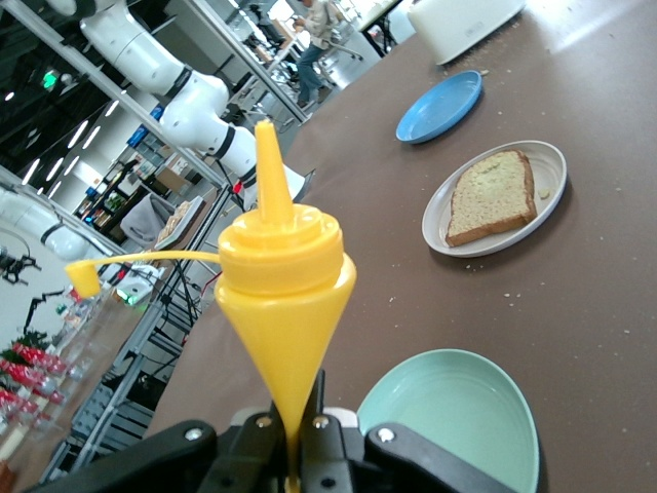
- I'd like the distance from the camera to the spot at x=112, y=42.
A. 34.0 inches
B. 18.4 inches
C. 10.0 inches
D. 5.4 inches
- A
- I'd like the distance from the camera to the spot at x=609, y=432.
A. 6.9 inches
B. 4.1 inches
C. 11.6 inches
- C
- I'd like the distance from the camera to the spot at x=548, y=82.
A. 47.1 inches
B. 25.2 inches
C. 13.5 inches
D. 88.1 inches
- B
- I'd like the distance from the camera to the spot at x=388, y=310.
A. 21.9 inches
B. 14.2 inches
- A
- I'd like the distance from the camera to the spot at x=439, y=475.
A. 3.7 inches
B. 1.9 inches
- A
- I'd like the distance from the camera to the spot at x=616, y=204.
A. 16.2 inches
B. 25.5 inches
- A
